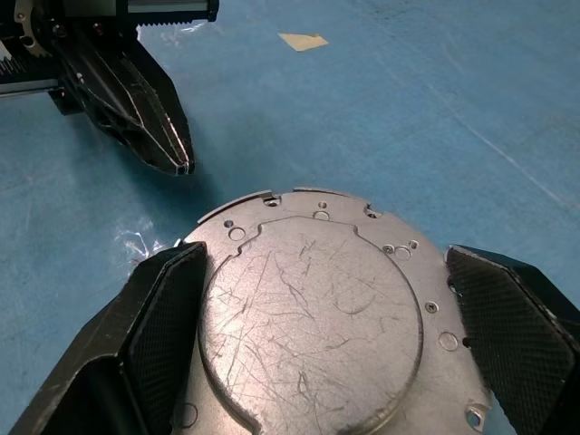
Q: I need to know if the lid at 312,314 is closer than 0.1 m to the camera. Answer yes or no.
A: yes
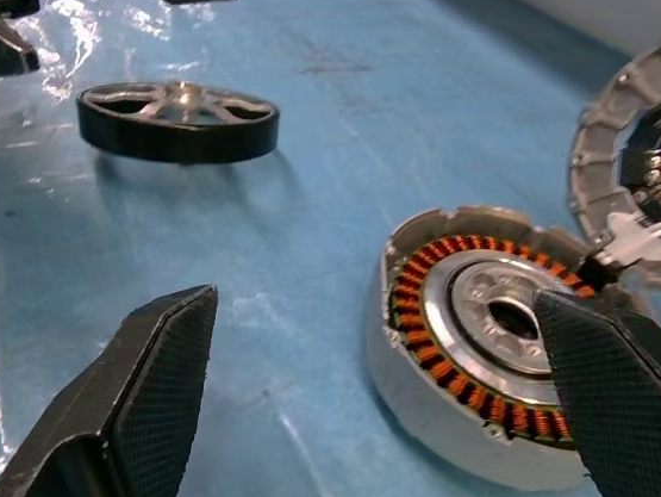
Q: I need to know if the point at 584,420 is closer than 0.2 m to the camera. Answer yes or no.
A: yes
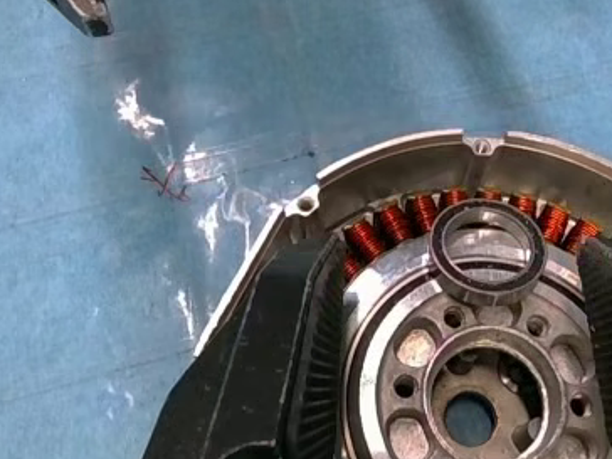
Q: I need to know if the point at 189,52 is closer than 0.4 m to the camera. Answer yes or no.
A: yes
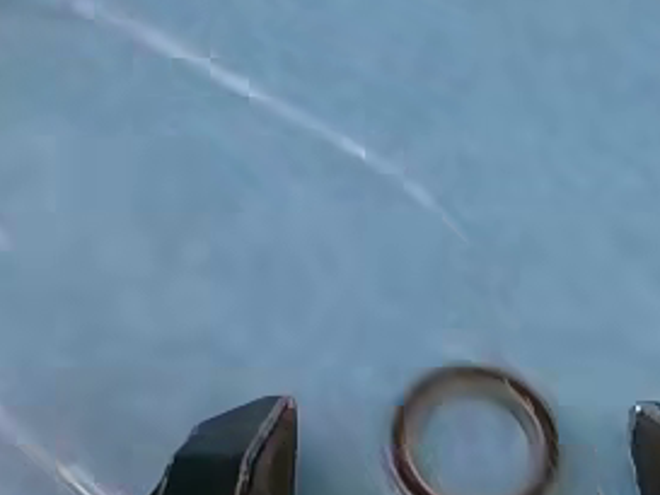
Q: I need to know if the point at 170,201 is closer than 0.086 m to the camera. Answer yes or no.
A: no
